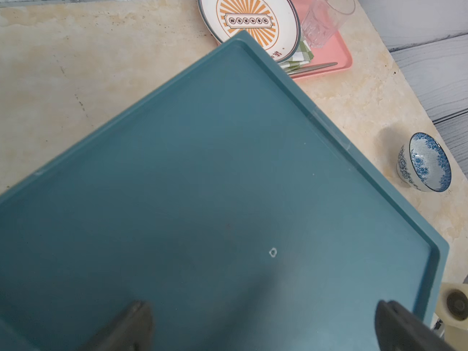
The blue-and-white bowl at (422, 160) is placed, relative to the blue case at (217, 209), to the right in this shot.
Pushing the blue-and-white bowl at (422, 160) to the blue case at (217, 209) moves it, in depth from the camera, closer
